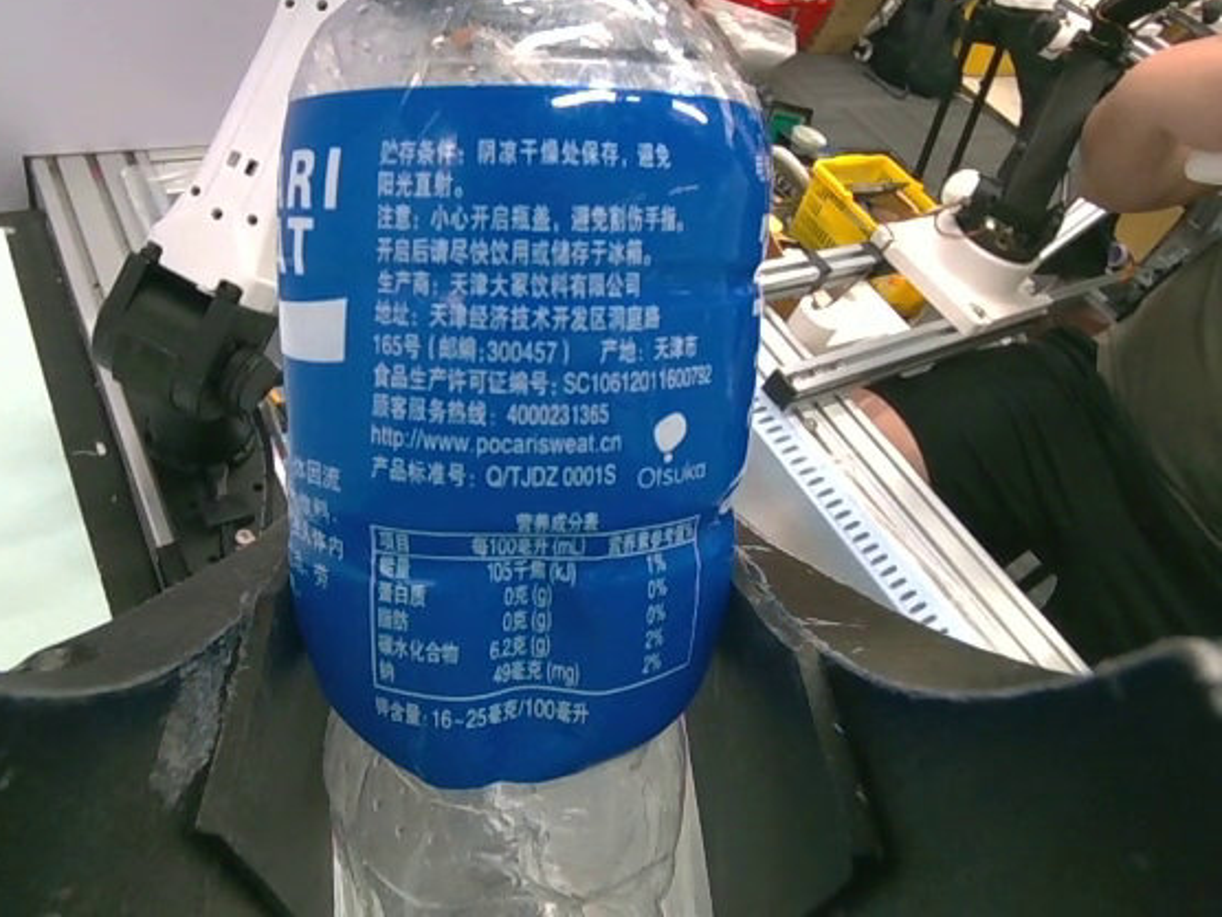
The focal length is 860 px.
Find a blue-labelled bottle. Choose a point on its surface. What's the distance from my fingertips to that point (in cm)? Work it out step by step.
Where the fingertips would meet: pixel (515, 498), depth ≈ 14.9 cm
Blue-labelled bottle: pixel (526, 168), depth ≈ 7.6 cm
Ahead = object depth - fingertip depth = 7.6 - 14.9 = -7.3 cm
Right of the fingertips ≈ 0.2 cm
Down from the fingertips ≈ -3.8 cm
Straight-line distance = √(ahead² + right² + down²) = √((-7.3)² + 0.2² + (-3.8)²) = 8.2 cm
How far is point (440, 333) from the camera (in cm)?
7.9
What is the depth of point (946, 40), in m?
3.47
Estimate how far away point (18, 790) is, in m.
0.05
